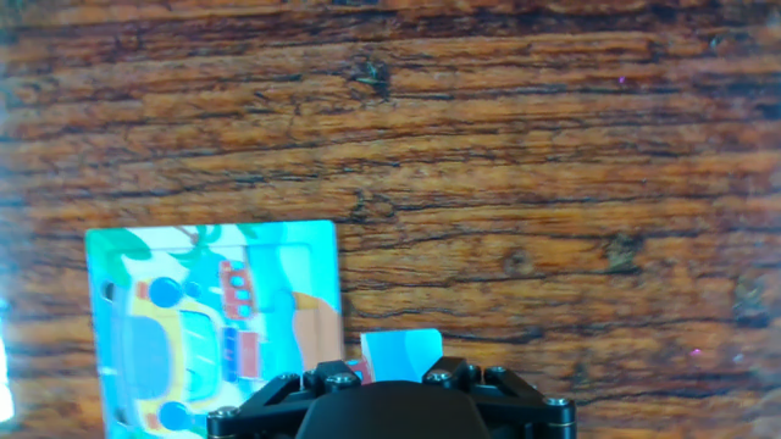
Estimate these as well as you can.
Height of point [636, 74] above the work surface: 0 centimeters.
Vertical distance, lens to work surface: 33 centimeters.
